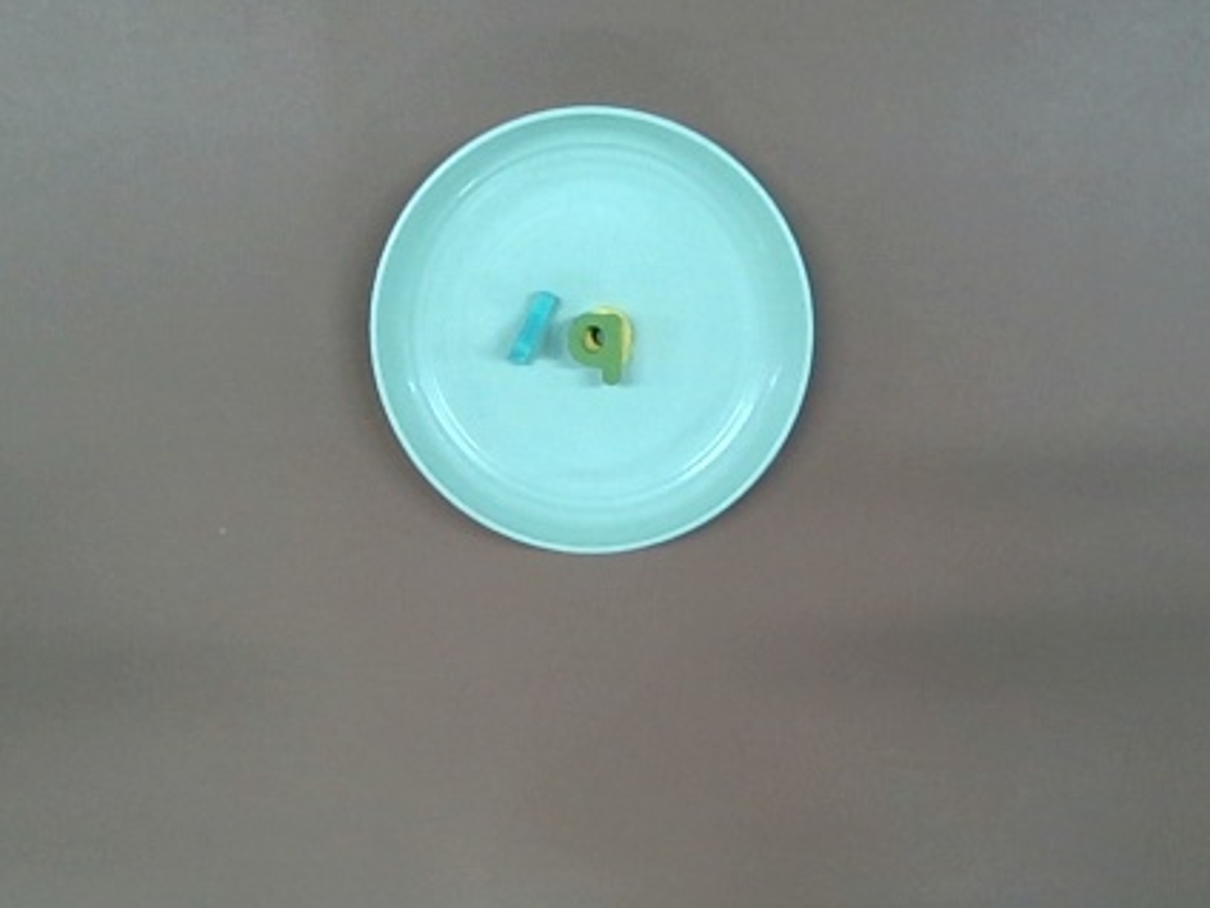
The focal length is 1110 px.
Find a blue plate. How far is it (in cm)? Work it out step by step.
Position in the image: (626, 212)
Edge pixels: (435, 172), (749, 487)
Size in pixels = √((749 - 435)² + (487 - 172)²) = 445 px
True size ≈ 19.9 cm
Depth = focal length × true size / size in pixels = 1110 × 19.9 / 445 = 49.6 cm
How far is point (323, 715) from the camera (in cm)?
57.4
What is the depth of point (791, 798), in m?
0.592
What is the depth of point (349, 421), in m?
0.529
